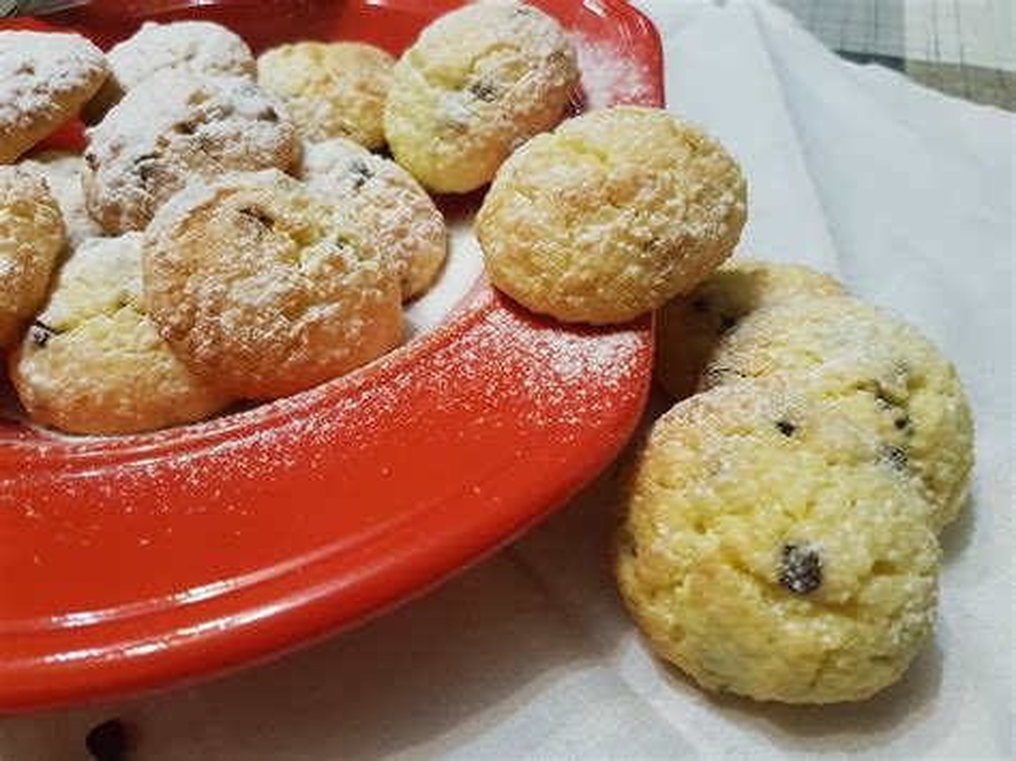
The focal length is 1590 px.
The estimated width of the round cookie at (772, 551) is 53 mm.
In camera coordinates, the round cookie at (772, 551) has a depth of 243 mm.
